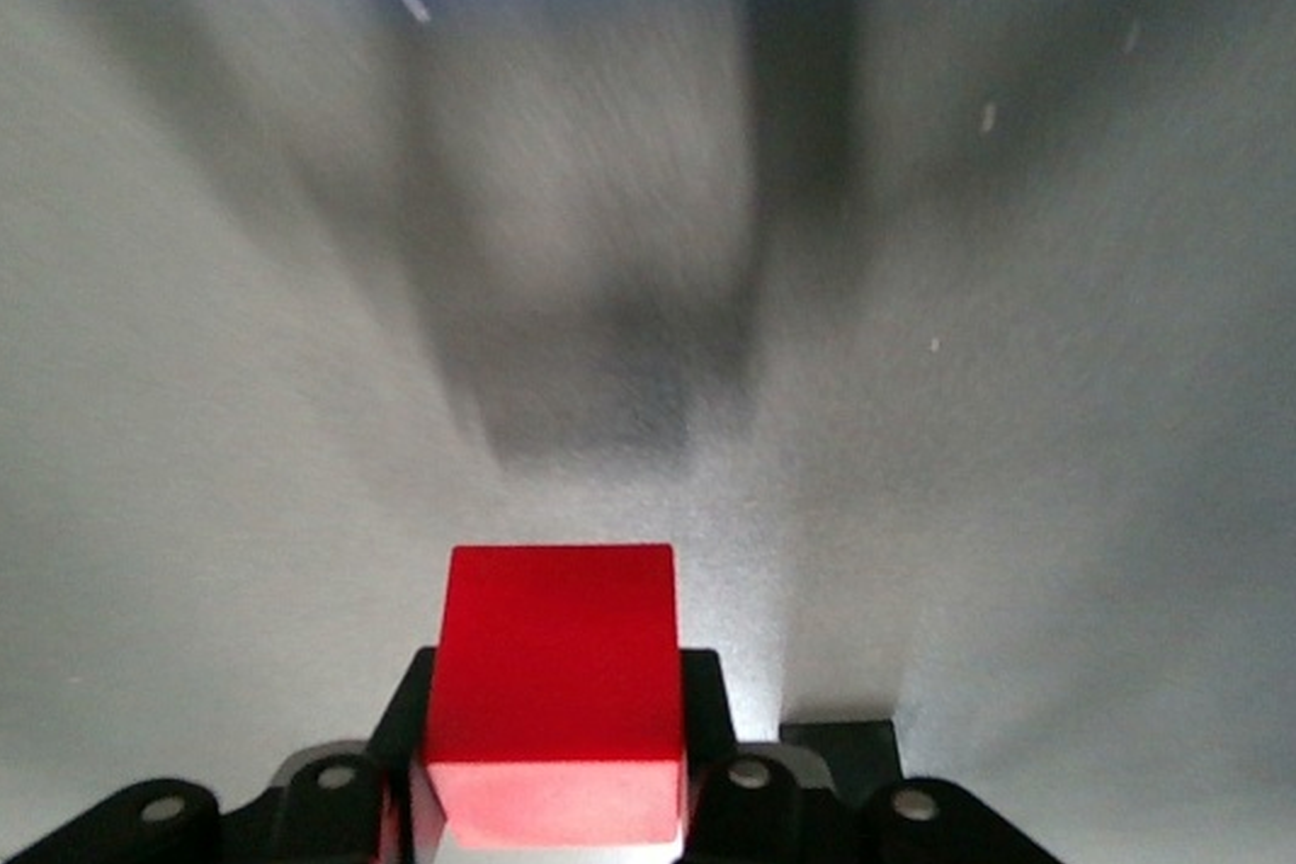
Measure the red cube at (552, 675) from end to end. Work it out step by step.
True size ≈ 4.4 cm
Edge pixels: (551, 548), (555, 846)
Size in pixels = √((555 - 551)² + (846 - 548)²) = 298 px
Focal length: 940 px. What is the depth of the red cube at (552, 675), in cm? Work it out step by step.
Depth = focal length × true size / size in pixels = 940 × 4.4 / 298 = 13.9 cm
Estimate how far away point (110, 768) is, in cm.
30.4
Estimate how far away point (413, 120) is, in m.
0.114
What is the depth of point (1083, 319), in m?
0.142
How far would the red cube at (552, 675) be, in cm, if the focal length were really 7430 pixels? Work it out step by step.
Depth = focal length × true size / size in pixels = 7430 × 4.4 / 298 = 109.7 cm
